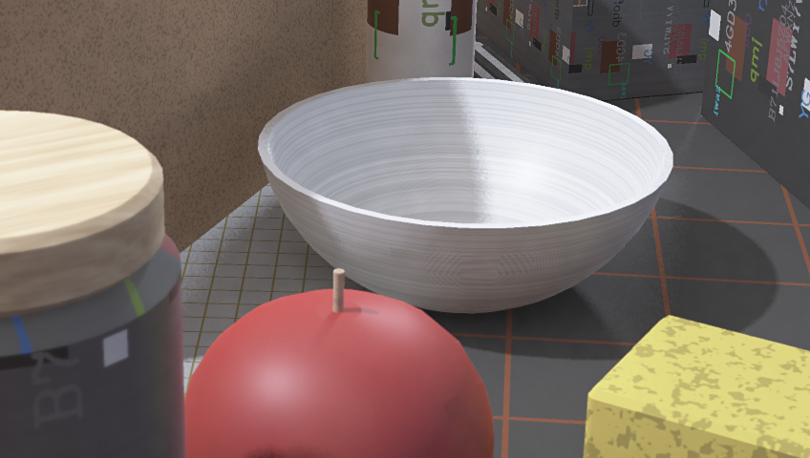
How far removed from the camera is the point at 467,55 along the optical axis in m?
0.702

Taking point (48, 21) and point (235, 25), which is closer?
point (48, 21)

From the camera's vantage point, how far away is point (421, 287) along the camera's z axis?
1.823 feet

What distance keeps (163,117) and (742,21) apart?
0.252m

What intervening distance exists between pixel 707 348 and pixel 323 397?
14.3 centimetres

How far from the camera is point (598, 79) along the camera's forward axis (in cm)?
77.6

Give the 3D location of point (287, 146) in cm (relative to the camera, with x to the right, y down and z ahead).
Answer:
(-4.0, -2.8, 61.2)

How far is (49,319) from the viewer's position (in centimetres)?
31.8

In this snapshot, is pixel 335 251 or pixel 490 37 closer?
pixel 335 251

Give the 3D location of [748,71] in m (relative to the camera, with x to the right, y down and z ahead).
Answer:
(0.136, -0.063, 0.719)

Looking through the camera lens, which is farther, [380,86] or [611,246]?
[380,86]

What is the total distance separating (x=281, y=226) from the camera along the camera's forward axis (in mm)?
644

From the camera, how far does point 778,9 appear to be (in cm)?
68.9

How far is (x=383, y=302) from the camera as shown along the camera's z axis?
433 mm

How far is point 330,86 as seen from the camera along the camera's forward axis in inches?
28.39

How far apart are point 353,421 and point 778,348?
15.5 cm

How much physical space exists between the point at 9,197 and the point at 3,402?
0.037 m
